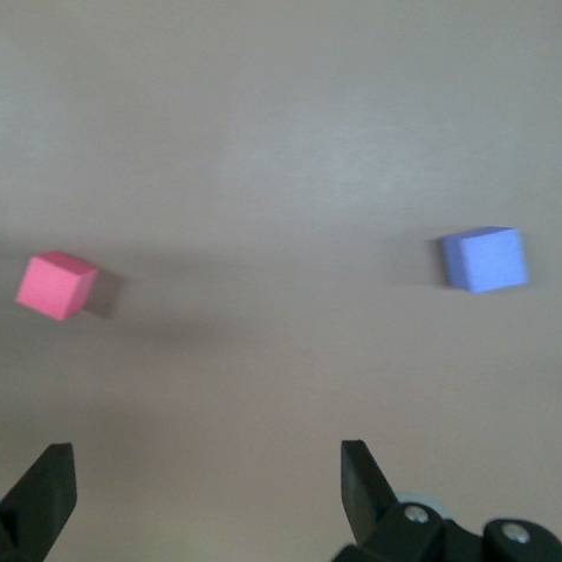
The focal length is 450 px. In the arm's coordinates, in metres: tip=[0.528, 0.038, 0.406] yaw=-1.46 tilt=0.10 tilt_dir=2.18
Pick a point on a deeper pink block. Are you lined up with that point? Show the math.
Deeper pink block: at (57, 280)
Spot straight below the gripper: (255, 277)
Gap right in the image ≈ -0.225 m
Gap up in the image ≈ 0.007 m
Image right, in the arm's axes = (cos(yaw), sin(yaw)) = (cos(-1.46), sin(-1.46)) = (0.111, -0.994)
Image up, in the arm's axes = (-sin(yaw), cos(yaw)) = (0.994, 0.111)
Move = gap right × image right + gap up × image up = -0.225 × (0.111, -0.994) + 0.007 × (0.994, 0.111) = (-0.018, 0.224) m
New position = tip + move = (0.528, 0.038) + (-0.018, 0.224) = (0.510, 0.262) m
Distance to move = √((-0.018)² + 0.224²) = 0.225 m
Lined up (within 0.02 m)? 0.225 ≥ 0.02, so no
